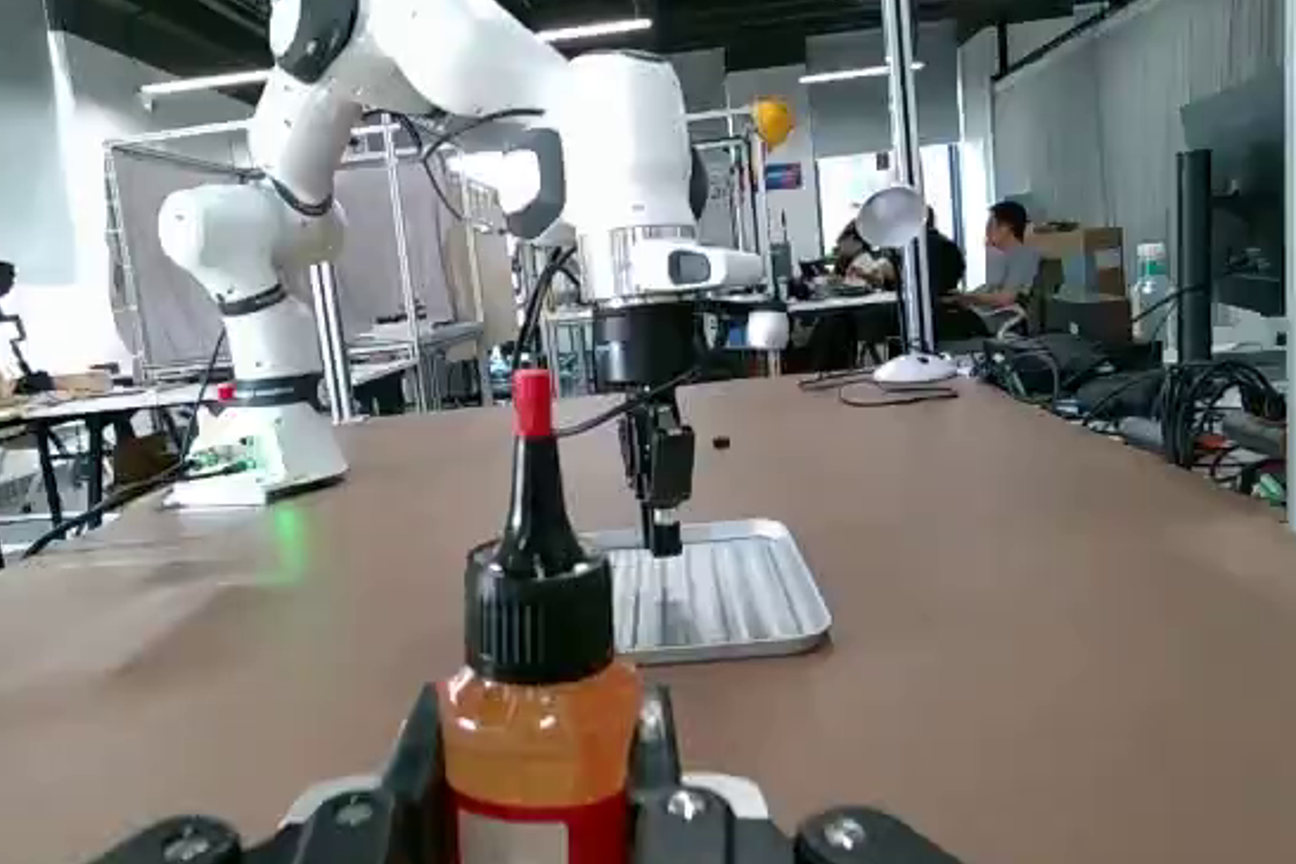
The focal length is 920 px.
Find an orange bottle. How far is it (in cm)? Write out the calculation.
Pixel: (541, 706)
Endpoints: (465, 667), (631, 667)
Apparent size = 631 - 465 = 166 px
True size: about 2.4 cm
Depth = focal length * true size / apparent size = 920 * 2.4 / 166 = 13.3 cm
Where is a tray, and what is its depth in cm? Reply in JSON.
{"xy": [742, 597], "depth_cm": 64.5}
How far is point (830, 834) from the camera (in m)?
0.101
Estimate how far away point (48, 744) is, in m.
0.536
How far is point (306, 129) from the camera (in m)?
1.096
